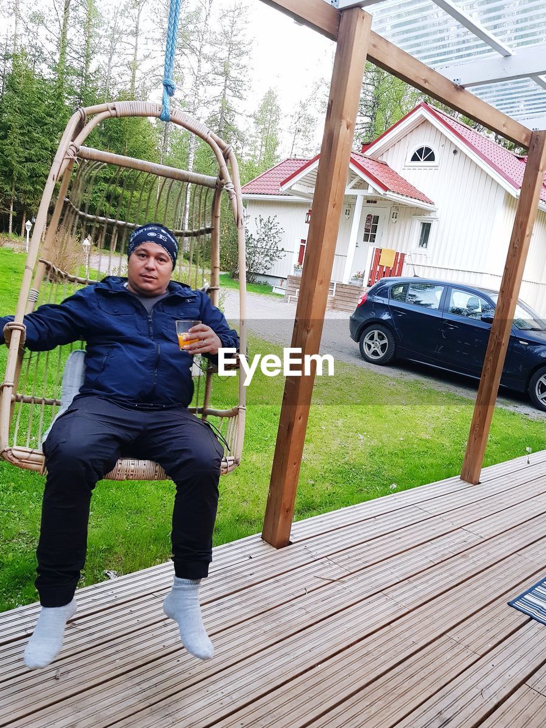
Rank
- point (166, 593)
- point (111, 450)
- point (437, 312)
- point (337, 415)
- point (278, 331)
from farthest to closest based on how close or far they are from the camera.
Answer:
1. point (278, 331)
2. point (437, 312)
3. point (337, 415)
4. point (166, 593)
5. point (111, 450)

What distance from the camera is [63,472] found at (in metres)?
1.33

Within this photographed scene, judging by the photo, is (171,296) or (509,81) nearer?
(171,296)

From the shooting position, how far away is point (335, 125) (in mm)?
1886

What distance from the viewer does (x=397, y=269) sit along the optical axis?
10980 millimetres

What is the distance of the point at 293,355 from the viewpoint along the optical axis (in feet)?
6.59

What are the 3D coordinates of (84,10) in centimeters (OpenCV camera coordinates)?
(-427, -799, 1258)

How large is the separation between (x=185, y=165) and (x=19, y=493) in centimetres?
1567

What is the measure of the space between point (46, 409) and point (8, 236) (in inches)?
237

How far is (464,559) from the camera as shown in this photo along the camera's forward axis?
7.29 ft

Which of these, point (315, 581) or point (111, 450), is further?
point (315, 581)

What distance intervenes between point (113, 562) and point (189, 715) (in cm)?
89

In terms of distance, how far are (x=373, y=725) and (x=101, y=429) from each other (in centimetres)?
98

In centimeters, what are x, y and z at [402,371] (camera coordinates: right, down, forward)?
(142, 9, 609)

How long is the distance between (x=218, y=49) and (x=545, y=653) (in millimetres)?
15187

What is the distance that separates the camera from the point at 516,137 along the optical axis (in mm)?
2813

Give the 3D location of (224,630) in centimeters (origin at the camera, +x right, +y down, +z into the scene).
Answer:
(-14, 77, 161)

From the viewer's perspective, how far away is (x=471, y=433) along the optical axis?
3100mm

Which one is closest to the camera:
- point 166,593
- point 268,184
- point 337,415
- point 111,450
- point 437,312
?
point 111,450

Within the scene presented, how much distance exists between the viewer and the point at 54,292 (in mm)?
2068

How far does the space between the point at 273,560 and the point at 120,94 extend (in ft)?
44.2

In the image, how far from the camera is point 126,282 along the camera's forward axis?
181cm
